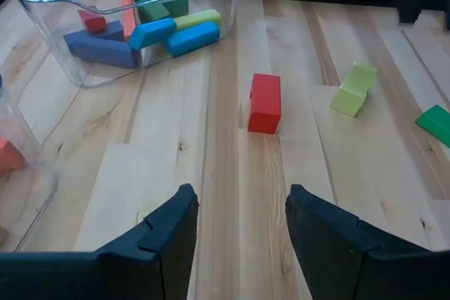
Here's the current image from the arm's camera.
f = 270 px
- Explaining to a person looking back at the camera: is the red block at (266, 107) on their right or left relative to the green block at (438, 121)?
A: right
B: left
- A: right
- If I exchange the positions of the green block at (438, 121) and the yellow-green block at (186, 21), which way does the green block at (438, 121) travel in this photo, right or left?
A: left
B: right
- A: left
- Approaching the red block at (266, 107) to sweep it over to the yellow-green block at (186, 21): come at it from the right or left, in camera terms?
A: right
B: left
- A: right
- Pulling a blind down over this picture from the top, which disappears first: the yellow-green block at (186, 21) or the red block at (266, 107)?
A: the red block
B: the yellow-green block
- B: the yellow-green block
